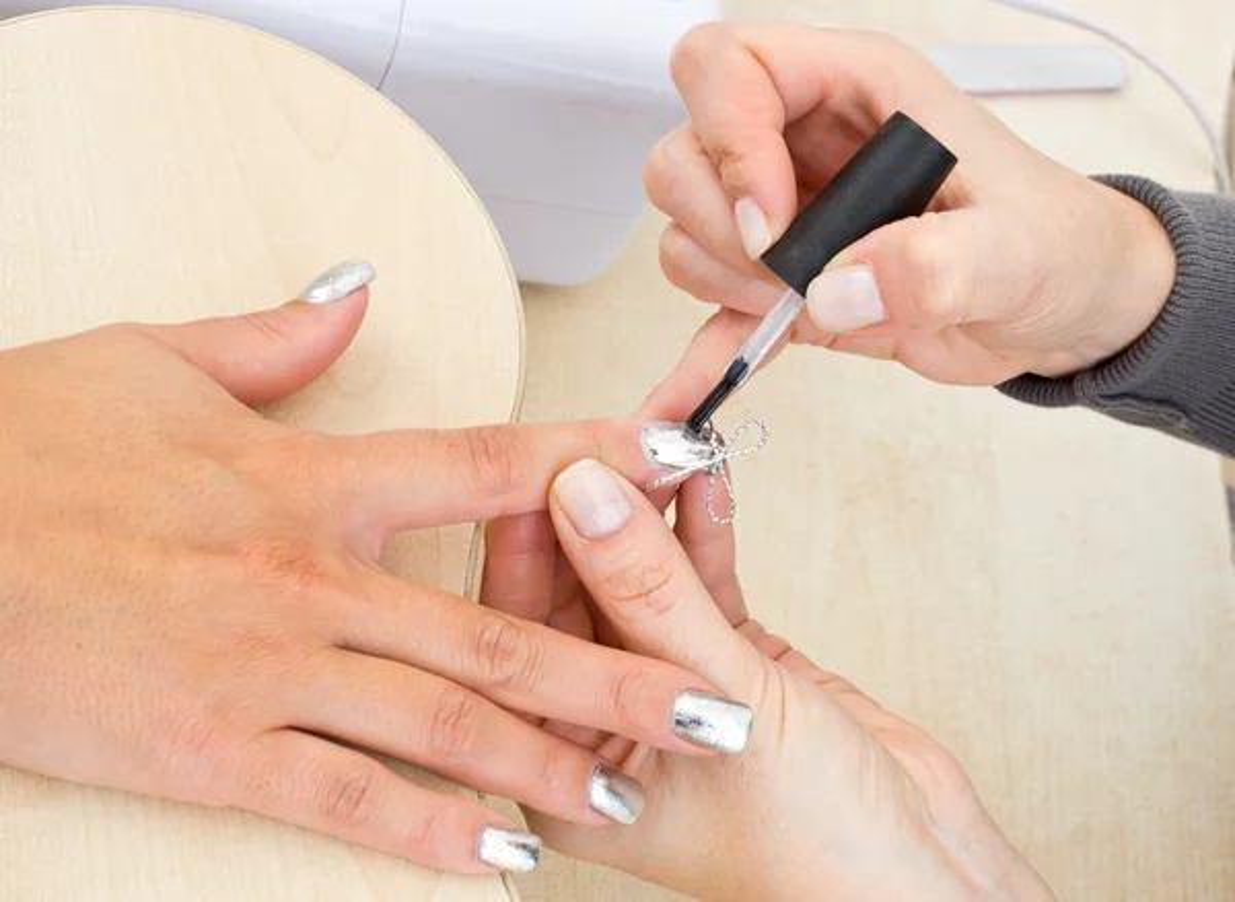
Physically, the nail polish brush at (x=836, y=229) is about 74 millimetres in length.
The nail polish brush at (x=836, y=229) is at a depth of 378 millimetres.
